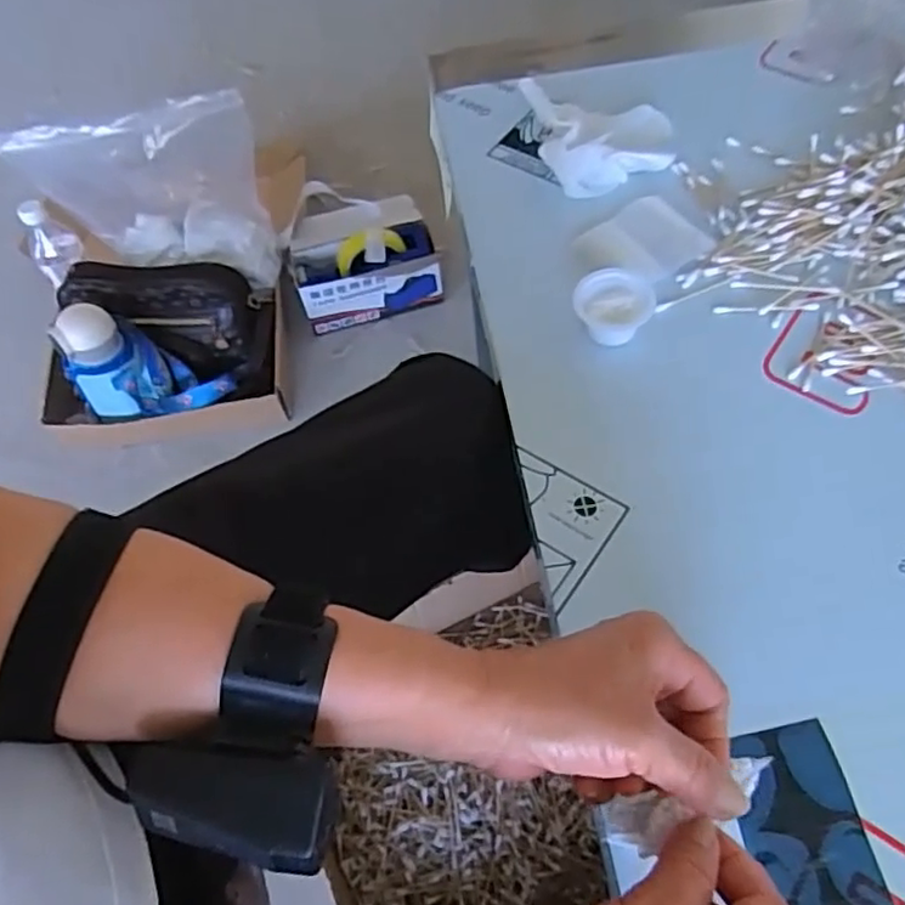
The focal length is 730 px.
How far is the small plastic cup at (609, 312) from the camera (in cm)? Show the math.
Endpoints: (572, 304), (656, 304)
True size ≈ 5.9 cm
Apparent size = 656 - 572 = 84 px
Distance from the camera = focal length * true size / apparent size = 730 * 5.9 / 84 = 51.3 cm
